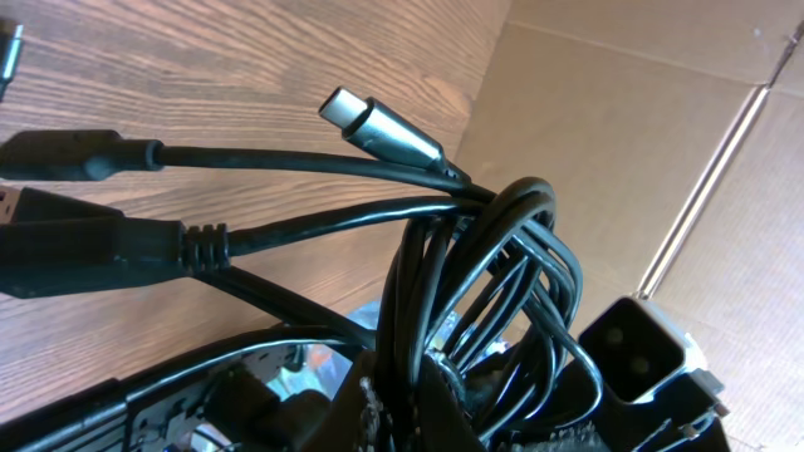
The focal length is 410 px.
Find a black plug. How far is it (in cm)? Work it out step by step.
Location: (43, 155)
Endpoints: (81, 131), (81, 180)
Size in pixels = 180 - 131 = 49 px
Physical size ≈ 1.3 cm
Distance from the camera = focal length * physical size / size in pixels = 410 * 1.3 / 49 = 10.9 cm
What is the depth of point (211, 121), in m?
0.329
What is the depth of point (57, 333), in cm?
29.4
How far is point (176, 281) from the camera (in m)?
0.368
